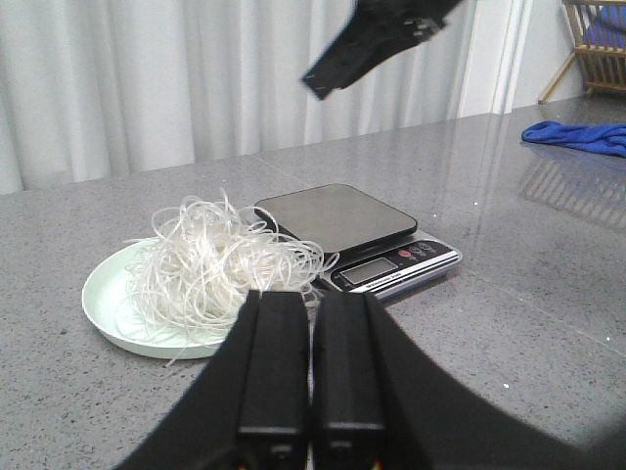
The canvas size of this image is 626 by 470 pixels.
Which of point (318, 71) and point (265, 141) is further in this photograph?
point (265, 141)

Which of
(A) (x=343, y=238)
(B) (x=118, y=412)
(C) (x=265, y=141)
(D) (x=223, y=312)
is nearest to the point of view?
(B) (x=118, y=412)

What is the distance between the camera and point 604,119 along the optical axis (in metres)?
1.16

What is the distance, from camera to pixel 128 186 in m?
0.68

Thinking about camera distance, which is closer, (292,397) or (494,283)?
(292,397)

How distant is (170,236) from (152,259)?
0.074ft

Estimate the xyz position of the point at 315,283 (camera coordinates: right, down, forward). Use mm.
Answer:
(2, 65, 443)

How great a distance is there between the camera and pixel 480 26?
107.1 centimetres

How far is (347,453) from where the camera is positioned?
0.08m

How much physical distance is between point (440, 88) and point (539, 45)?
33.8cm

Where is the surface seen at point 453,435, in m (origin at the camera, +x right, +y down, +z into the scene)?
(0.019, 0.030, 0.064)

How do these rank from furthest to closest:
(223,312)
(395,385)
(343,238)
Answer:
(343,238), (223,312), (395,385)

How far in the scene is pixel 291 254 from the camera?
0.41m

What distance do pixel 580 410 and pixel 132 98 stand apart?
0.67 m

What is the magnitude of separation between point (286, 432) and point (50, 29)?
68.6 cm

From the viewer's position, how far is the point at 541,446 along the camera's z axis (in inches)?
2.46

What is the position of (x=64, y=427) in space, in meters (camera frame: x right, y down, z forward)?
(-0.155, 0.133, 0.300)

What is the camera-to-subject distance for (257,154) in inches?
32.86

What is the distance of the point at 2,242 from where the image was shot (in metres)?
0.52

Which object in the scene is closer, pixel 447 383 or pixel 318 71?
pixel 447 383

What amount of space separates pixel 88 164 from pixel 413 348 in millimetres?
698

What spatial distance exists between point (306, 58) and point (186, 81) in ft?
0.76

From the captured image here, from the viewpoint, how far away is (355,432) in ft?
0.25
